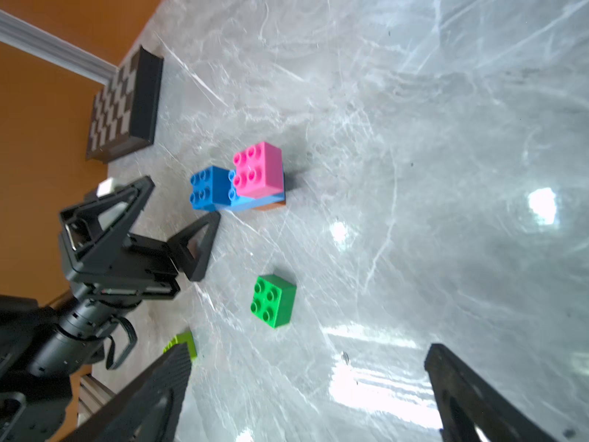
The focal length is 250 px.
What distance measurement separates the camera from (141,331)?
0.424 meters

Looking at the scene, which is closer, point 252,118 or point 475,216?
point 475,216

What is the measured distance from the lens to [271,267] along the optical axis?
242 mm

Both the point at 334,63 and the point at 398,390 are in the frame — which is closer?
the point at 398,390

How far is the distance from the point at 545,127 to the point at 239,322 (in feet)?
0.910

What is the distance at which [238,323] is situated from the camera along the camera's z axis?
266mm

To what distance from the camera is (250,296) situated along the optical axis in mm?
258

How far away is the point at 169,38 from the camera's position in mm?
461

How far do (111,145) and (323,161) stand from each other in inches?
19.48

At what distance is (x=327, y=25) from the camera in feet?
0.731

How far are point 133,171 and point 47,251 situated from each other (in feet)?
0.910

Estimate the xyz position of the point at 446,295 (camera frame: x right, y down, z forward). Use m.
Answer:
(0.092, 0.042, 0.145)

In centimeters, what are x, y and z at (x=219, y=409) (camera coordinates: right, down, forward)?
(-8.0, 18.8, 27.5)

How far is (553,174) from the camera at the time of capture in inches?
4.65

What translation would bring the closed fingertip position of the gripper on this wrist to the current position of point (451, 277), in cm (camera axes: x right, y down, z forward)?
(8.8, -1.7, 4.8)

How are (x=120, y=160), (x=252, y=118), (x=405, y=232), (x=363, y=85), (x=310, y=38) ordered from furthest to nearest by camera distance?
1. (x=120, y=160)
2. (x=252, y=118)
3. (x=310, y=38)
4. (x=363, y=85)
5. (x=405, y=232)

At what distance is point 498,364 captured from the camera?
12.6cm

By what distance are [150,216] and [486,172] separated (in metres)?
0.471

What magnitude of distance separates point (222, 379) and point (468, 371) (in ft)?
0.873

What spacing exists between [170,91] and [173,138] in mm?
91

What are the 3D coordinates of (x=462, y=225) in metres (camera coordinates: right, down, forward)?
(0.100, 0.003, 0.142)

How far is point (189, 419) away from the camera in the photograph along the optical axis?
31.0 centimetres

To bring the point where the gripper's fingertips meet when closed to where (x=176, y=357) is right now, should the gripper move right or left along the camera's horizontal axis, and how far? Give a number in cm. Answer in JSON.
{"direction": "left", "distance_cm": 4.7}

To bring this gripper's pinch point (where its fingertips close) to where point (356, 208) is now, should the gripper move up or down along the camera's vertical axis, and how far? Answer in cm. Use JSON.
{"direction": "up", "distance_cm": 5.8}

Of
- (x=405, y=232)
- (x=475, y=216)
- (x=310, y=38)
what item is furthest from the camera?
(x=310, y=38)

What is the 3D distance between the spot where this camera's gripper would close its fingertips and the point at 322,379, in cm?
12.1
